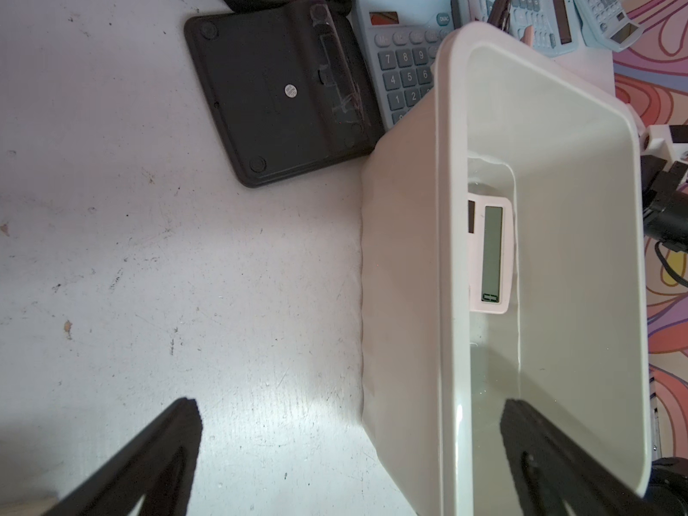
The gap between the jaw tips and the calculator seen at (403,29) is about 32cm.
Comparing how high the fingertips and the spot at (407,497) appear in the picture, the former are higher.
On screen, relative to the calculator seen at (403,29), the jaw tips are lower.
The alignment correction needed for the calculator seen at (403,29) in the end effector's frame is 4cm right and 14cm up.
